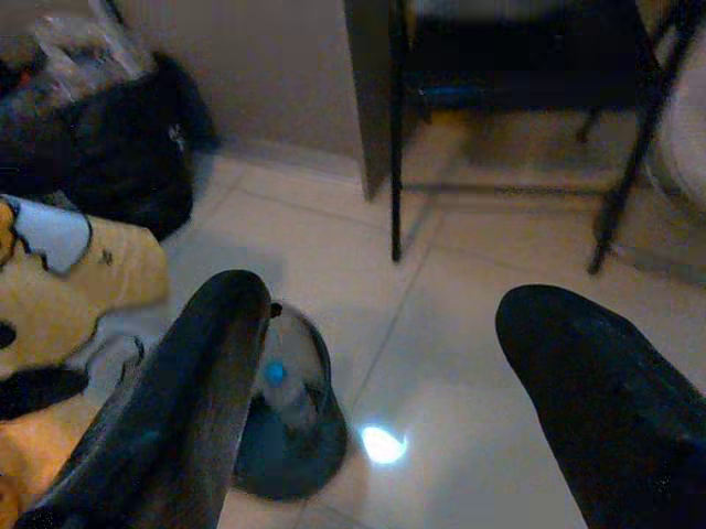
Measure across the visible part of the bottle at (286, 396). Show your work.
True size ≈ 5.7 cm
Endpoints: (273, 408), (303, 384)
Apparent size = sqrt((303 - 273)^2 + (408 - 384)^2) = 38 px
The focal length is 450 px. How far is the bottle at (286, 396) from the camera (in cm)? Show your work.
Distance from the camera = focal length * true size / apparent size = 450 * 5.7 / 38 = 67.5 cm
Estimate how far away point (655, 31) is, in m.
0.700
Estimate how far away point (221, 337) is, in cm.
7.2
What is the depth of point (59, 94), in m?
0.910
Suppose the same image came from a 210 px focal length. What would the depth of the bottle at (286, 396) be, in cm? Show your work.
Distance from the camera = focal length * true size / apparent size = 210 * 5.7 / 38 = 31.5 cm
